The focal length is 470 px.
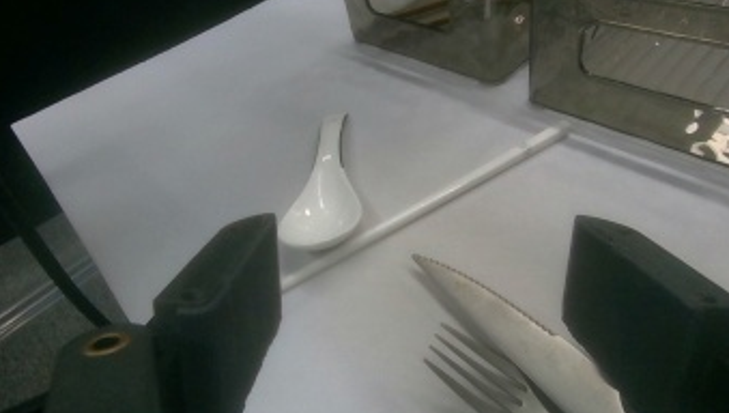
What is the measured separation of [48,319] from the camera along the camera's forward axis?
3.744 feet

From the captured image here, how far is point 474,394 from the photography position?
17.2 centimetres

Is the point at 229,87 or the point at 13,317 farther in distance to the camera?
the point at 13,317

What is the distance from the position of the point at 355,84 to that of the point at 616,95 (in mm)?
179

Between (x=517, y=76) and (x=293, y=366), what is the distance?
0.236 meters

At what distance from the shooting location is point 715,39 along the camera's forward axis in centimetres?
19.2

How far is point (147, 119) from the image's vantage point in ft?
1.231

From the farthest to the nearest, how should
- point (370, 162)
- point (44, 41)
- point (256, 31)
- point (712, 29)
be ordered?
1. point (44, 41)
2. point (256, 31)
3. point (370, 162)
4. point (712, 29)

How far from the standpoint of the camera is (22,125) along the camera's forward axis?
0.408m

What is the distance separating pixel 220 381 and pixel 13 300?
4.751 feet

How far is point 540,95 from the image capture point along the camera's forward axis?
0.279m

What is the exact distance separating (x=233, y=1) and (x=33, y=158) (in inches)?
34.83

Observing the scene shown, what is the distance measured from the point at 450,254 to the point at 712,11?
0.489 ft

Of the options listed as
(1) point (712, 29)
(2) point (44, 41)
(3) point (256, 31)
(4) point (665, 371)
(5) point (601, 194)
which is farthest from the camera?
(2) point (44, 41)

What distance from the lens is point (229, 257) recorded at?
8.1cm

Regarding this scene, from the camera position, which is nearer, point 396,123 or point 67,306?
point 396,123

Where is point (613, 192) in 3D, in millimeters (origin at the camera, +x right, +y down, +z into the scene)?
(125, -7, 229)

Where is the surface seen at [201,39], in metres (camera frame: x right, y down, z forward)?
(-0.160, -0.163, 0.465)

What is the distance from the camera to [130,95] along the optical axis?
0.410m

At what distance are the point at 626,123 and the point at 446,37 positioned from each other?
0.427ft

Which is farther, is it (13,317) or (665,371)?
(13,317)

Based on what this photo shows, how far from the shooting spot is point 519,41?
0.999 ft

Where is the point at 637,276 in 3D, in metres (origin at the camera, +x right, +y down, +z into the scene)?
(0.045, 0.012, 0.075)
